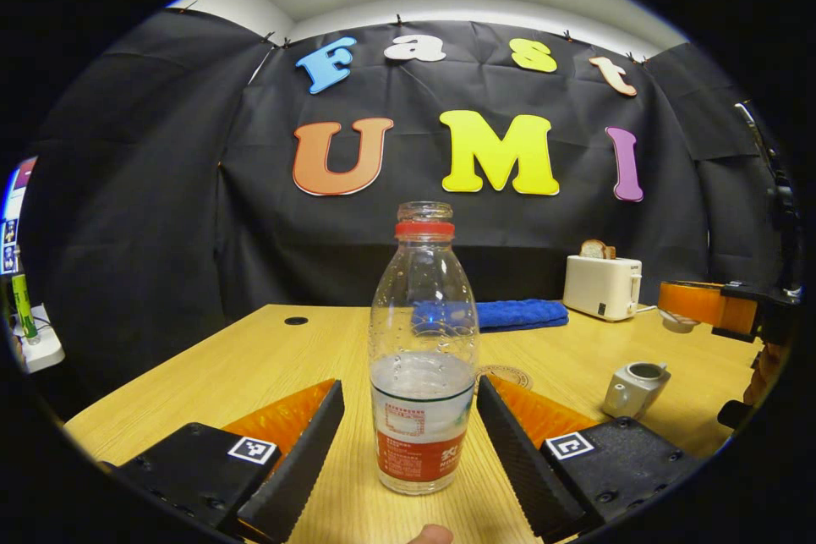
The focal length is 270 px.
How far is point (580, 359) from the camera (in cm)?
32.8
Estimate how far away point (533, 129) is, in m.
0.639
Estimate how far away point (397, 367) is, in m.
0.113
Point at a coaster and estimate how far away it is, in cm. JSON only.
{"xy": [513, 375], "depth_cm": 30.4}
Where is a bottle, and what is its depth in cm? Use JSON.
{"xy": [424, 314], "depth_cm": 11.4}
